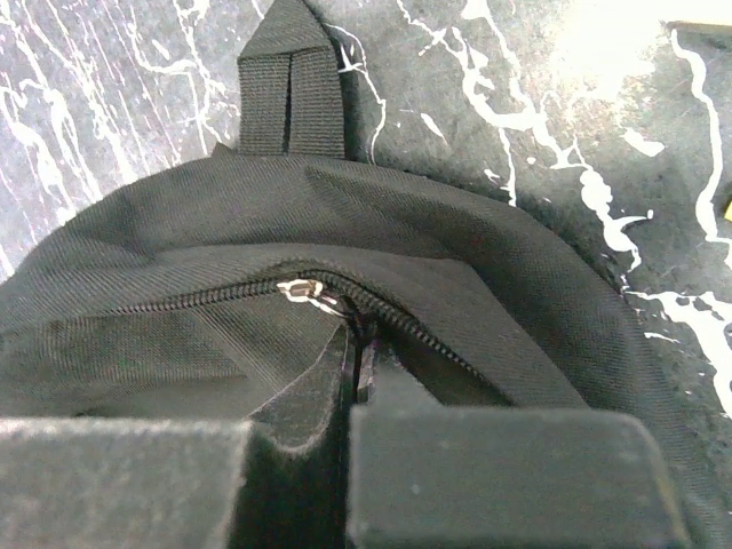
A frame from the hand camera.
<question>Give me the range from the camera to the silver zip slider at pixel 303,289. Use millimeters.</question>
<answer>About 137 mm.</answer>
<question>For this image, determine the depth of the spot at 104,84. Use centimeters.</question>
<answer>Close to 26.3 cm.</answer>
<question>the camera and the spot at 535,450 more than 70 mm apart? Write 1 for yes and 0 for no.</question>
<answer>0</answer>
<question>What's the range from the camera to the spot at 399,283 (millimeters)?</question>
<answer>Its depth is about 143 mm.</answer>
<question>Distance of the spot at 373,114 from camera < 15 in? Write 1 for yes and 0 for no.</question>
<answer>1</answer>
